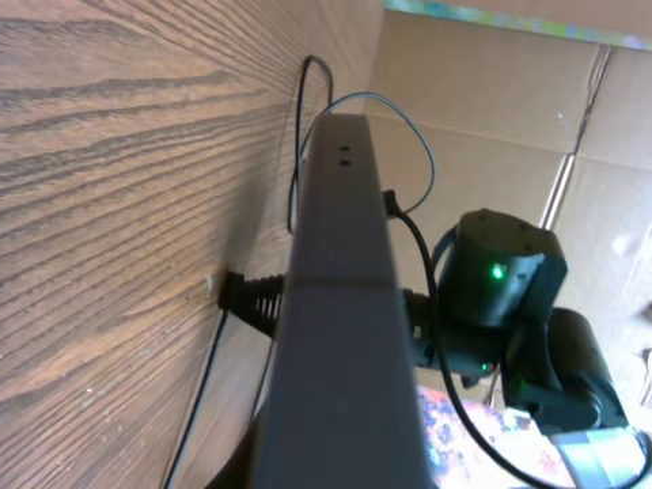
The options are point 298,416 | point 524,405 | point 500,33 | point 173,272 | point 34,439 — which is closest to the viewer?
point 298,416

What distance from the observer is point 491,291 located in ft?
0.962

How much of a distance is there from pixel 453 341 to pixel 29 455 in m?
0.260

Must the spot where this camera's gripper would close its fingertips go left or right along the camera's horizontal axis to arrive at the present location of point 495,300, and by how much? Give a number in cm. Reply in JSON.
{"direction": "right", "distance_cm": 11.7}

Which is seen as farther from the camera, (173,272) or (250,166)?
(250,166)

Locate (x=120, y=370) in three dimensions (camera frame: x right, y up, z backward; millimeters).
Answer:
(-99, -60, -206)

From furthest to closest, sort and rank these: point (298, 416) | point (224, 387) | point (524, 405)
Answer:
point (224, 387), point (524, 405), point (298, 416)

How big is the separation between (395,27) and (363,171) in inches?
37.38

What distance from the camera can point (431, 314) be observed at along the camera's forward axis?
32.3cm

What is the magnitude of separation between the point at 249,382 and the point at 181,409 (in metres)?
0.196

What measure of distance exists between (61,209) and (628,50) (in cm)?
106.7

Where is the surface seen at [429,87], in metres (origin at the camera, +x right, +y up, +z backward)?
(0.219, 0.333, -0.945)

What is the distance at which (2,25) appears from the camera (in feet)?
0.354

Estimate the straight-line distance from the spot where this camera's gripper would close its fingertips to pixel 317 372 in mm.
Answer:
42

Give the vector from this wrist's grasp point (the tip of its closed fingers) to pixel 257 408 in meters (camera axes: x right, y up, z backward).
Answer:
(-0.082, -0.174, -0.462)

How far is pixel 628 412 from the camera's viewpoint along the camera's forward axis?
1025mm

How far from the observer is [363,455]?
0.048 metres

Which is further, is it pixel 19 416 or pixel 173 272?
pixel 173 272

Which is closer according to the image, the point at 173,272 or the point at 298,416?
the point at 298,416

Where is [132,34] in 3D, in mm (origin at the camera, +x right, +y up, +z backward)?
(-72, 78, -159)

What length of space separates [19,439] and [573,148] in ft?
3.380

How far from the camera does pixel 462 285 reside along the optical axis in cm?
30.3

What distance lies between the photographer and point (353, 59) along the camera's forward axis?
2.190ft

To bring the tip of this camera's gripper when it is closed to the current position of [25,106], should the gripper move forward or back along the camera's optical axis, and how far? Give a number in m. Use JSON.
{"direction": "forward", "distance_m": 0.025}

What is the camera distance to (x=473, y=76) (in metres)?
0.929

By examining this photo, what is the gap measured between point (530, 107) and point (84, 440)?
3.209 feet

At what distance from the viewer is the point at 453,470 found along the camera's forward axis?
44.07 inches
